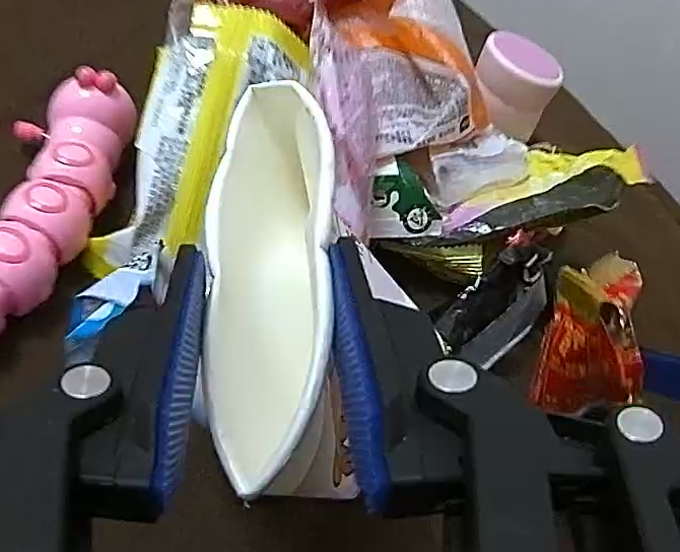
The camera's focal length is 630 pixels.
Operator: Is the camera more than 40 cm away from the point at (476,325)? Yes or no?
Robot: No.
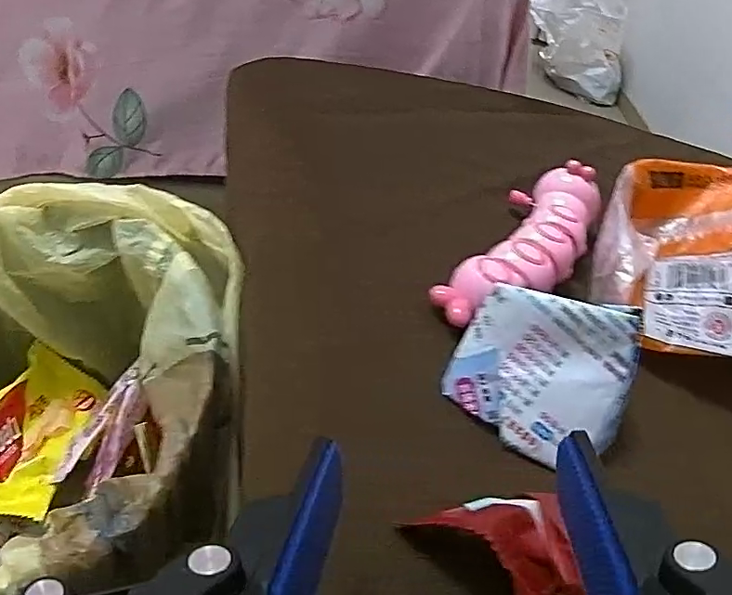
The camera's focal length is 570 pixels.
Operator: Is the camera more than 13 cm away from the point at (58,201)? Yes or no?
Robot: Yes.
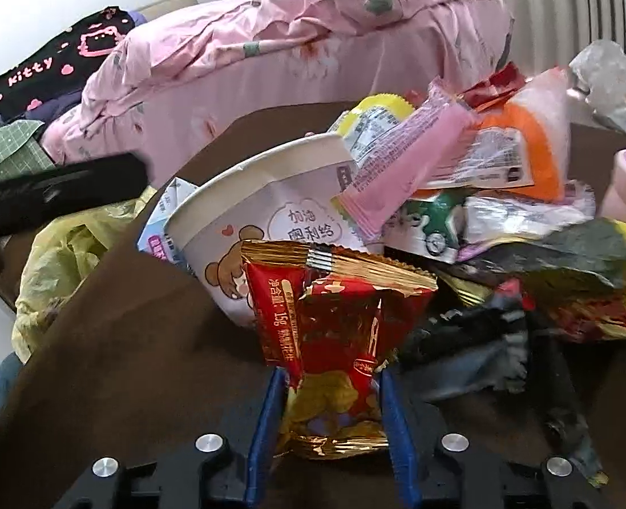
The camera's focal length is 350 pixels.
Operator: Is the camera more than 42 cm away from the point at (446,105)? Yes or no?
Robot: No.
